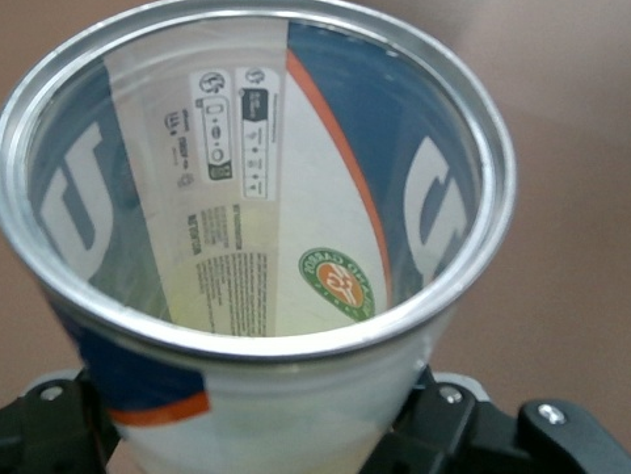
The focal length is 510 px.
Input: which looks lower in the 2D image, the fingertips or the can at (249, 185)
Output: The fingertips.
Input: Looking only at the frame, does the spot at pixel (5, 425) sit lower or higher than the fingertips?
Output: Lower.
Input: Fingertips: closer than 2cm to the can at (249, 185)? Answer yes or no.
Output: No.
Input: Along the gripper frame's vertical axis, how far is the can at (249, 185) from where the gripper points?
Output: Up by 5.5cm.
